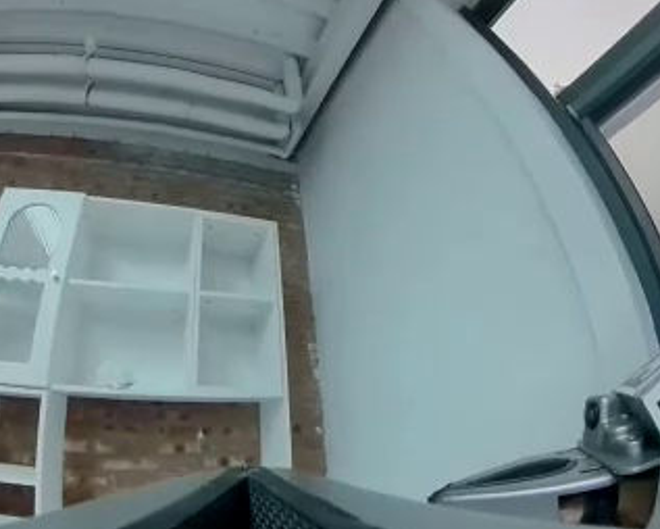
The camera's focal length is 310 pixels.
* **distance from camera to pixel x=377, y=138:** 4.2 ft
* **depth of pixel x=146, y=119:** 4.4 ft
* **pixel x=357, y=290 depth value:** 4.2 ft
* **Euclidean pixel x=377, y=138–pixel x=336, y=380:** 3.3 ft
